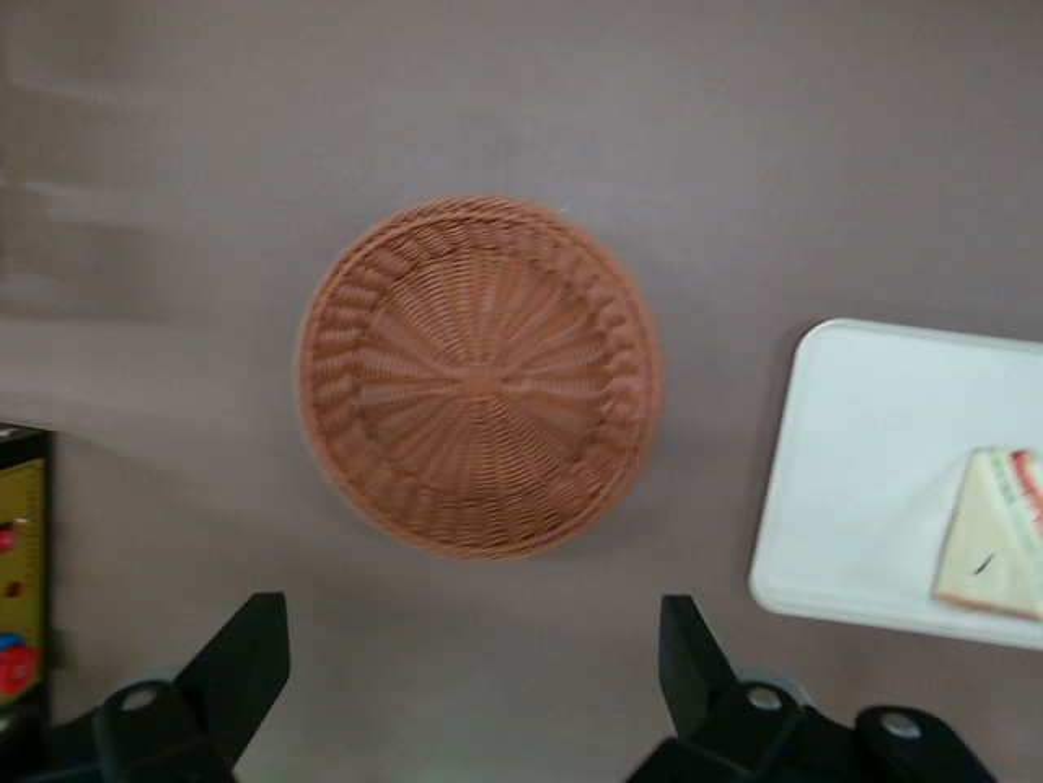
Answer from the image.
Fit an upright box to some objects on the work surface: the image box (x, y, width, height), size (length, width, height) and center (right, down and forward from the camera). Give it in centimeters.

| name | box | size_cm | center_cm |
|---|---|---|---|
| brown wicker basket | [298, 197, 364, 363] | [28.2, 28.1, 5.9] | [-3.4, -0.8, 52.8] |

